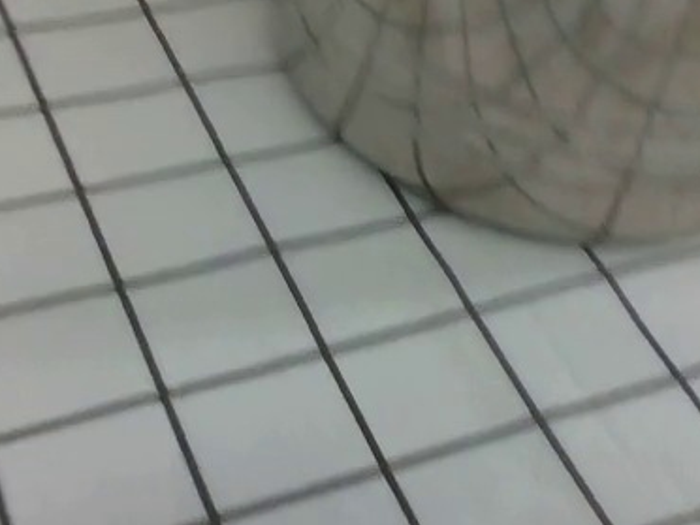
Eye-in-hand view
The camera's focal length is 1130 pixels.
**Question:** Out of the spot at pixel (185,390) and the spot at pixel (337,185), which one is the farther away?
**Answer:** spot at pixel (337,185)

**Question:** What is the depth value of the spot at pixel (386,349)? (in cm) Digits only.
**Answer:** 34.3

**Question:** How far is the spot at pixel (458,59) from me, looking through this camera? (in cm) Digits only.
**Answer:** 33.9

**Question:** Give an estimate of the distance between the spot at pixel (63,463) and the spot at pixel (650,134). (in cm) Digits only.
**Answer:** 19.6

